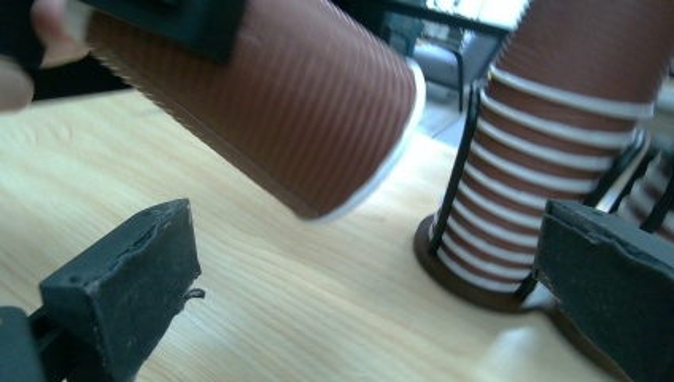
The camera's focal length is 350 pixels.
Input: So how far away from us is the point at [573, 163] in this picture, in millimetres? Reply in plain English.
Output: From where the picture was taken, the point at [573, 163] is about 187 millimetres away.
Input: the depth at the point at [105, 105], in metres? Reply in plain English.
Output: Seen from the camera, the point at [105, 105] lies at a depth of 0.405 metres.
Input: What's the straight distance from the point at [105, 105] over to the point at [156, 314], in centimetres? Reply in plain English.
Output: Going straight from the point at [105, 105] to the point at [156, 314] covers 42.9 centimetres.
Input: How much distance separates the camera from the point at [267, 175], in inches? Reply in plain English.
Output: The distance between the lens and the point at [267, 175] is 5.2 inches.
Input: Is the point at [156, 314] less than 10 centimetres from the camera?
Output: Yes
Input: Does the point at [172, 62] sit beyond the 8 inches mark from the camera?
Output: No
